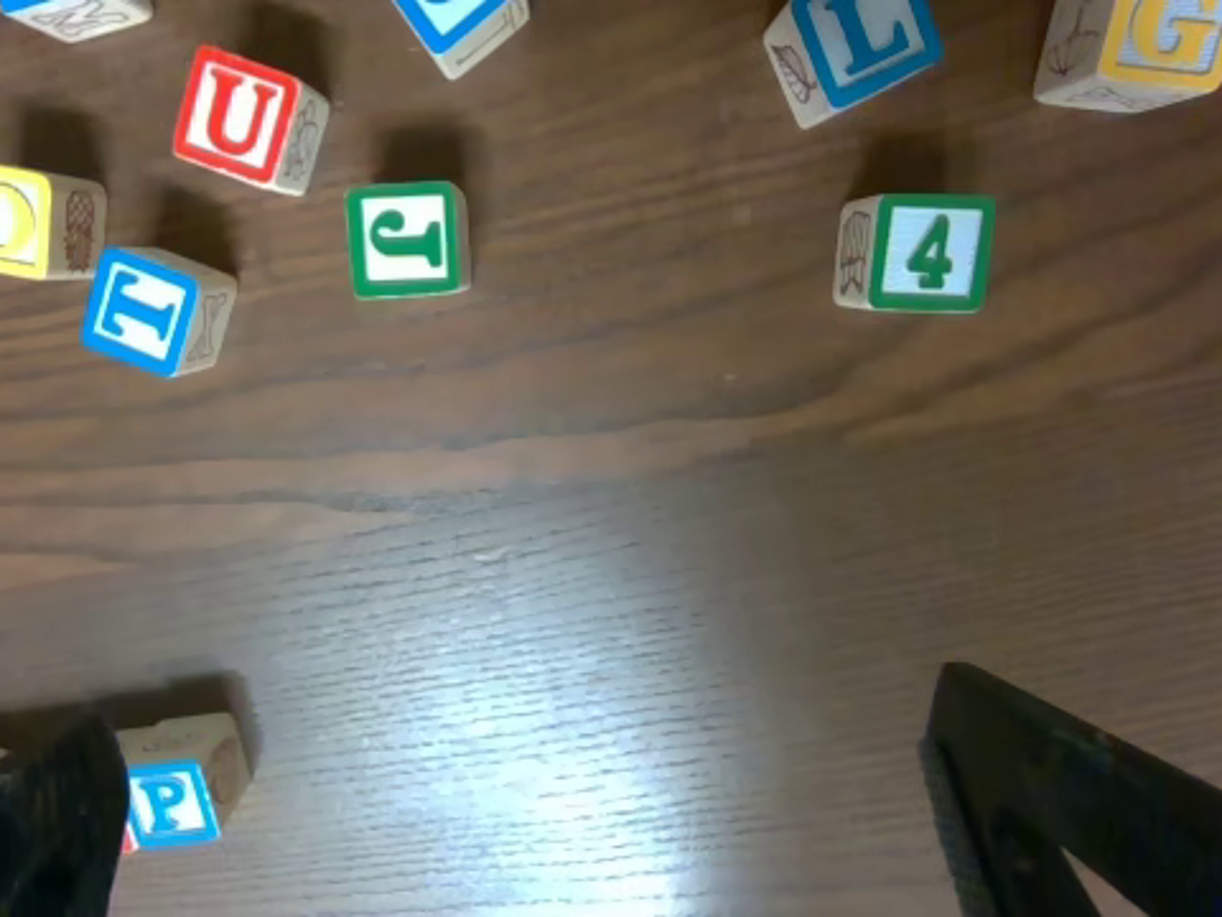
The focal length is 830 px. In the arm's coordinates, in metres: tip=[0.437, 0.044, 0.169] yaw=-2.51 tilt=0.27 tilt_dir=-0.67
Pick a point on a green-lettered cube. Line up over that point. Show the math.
Green-lettered cube: pixel (408, 217)
Where the gripper would land: (542, 473)
Gap right in the picture ≈ -0.036 m
Gap up in the picture ≈ 0.077 m
Picture right, in the arm's axes = (cos(yaw), sin(yaw)) = (cos(-2.51), sin(-2.51)) = (-0.807, -0.590)
Picture up, in the arm's axes = (-sin(yaw), cos(yaw)) = (0.590, -0.807)
Move = gap right × picture right + gap up × picture up = -0.036 × (-0.807, -0.590) + 0.077 × (0.590, -0.807) = (0.074, -0.041) m
Goal = tip + move = (0.437, 0.044) + (0.074, -0.041) = (0.511, 0.003) m
Distance to move = √(0.074² + (-0.041)²) = 0.085 m
Lined up already (within 0.02 m)? 0.085 ≥ 0.02, so no
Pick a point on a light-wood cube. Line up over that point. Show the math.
Light-wood cube: pixel (1136, 52)
Where the gripper would land: (542, 473)
Gap right in the picture ≈ 0.147 m
Gap up in the picture ≈ 0.116 m
Picture right, in the arm's axes = (cos(yaw), sin(yaw)) = (cos(-2.51), sin(-2.51)) = (-0.807, -0.590)
Picture up, in the arm's axes = (-sin(yaw), cos(yaw)) = (0.590, -0.807)
Move = gap right × picture right + gap up × picture up = 0.147 × (-0.807, -0.590) + 0.116 × (0.590, -0.807) = (-0.050, -0.180) m
Goal = tip + move = (0.437, 0.044) + (-0.050, -0.180) = (0.387, -0.136) m
Distance to move = √((-0.050)² + (-0.180)²) = 0.187 m
Lined up already (within 0.02 m)? 0.187 ≥ 0.02, so no
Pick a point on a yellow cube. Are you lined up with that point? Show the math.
Yellow cube: pixel (29, 215)
Where the gripper would land: (542, 473)
Gap right in the picture ≈ -0.145 m
Gap up in the picture ≈ 0.078 m
Picture right, in the arm's axes = (cos(yaw), sin(yaw)) = (cos(-2.51), sin(-2.51)) = (-0.807, -0.590)
Picture up, in the arm's axes = (-sin(yaw), cos(yaw)) = (0.590, -0.807)
Move = gap right × picture right + gap up × picture up = -0.145 × (-0.807, -0.590) + 0.078 × (0.590, -0.807) = (0.163, 0.023) m
Goal = tip + move = (0.437, 0.044) + (0.163, 0.023) = (0.600, 0.067) m
Distance to move = √(0.163² + 0.023²) = 0.165 m
Lined up (within 0.02 m)? 0.165 ≥ 0.02, so no
